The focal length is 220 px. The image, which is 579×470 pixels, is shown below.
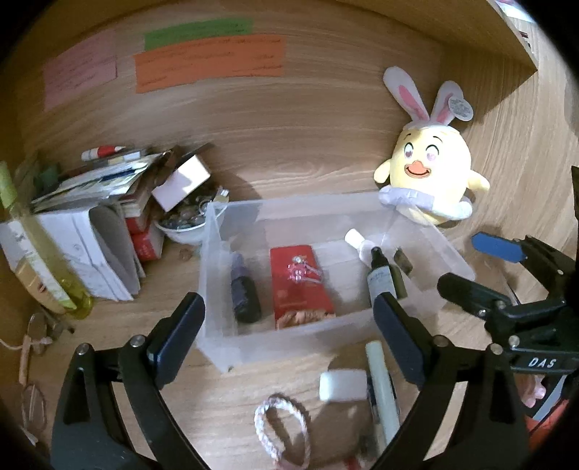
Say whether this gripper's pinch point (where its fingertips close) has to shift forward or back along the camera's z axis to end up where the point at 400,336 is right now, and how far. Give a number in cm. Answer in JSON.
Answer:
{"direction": "back", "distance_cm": 5.2}

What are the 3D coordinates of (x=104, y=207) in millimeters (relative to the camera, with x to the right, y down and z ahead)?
(-183, -28, 162)

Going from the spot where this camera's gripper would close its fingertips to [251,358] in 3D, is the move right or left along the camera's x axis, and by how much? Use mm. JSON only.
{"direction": "left", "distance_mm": 32}

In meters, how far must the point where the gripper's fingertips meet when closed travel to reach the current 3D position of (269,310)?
0.11

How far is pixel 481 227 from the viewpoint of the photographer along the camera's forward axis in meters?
0.30

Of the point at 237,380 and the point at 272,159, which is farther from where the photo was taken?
the point at 272,159

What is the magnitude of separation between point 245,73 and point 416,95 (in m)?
0.28

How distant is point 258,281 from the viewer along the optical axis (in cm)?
25.6

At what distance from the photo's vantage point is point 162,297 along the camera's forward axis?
0.752ft

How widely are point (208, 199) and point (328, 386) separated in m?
0.25

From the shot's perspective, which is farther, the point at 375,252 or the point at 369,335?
the point at 375,252

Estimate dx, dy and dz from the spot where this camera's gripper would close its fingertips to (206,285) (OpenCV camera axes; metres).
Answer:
(-0.062, 0.003, 0.026)

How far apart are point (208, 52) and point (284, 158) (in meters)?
0.20

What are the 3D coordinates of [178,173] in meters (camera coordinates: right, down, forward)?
(-0.131, -0.073, 0.232)

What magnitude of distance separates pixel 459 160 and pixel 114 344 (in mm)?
522

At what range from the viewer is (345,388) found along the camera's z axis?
0.14m

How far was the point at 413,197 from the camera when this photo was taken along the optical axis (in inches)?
11.38

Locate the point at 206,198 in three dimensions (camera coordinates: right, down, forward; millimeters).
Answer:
(-110, -49, 276)

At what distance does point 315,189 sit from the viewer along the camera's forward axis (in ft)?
1.29

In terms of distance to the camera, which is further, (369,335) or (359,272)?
(359,272)

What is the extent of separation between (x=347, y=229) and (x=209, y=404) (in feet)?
0.89

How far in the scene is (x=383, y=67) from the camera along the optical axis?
0.27 meters

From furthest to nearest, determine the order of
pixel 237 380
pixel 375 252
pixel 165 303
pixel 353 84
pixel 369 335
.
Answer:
pixel 353 84 > pixel 375 252 > pixel 165 303 > pixel 369 335 > pixel 237 380

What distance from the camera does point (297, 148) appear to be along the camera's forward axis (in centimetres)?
33.6

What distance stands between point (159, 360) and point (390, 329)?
0.10 metres

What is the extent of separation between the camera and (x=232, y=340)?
0.420 feet

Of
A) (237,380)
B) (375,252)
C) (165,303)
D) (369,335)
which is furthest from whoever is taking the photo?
(375,252)
